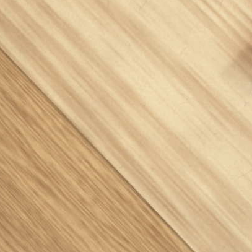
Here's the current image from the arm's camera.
The z-distance from the camera to the point at (243, 188) is 10 in.
The depth of the point at (120, 9) is 11 in.
The 3D distance between the point at (120, 9) and the point at (68, 237) comes to 8 in.
The range from the camera to the point at (68, 237) is 12 in.
As the crow flies, the point at (146, 129) to the point at (119, 4) is 4 in.
